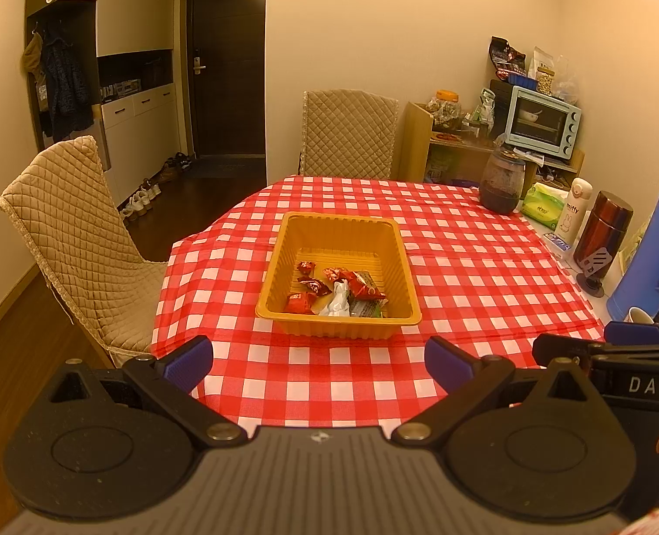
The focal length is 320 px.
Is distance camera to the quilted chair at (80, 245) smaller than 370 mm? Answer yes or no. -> No
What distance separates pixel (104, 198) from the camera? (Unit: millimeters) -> 865 mm
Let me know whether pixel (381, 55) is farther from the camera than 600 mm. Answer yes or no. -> Yes
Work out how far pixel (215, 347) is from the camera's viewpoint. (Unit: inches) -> 16.9 in
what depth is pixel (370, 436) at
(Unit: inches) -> 2.4 in
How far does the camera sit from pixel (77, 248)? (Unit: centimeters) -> 73.2 cm
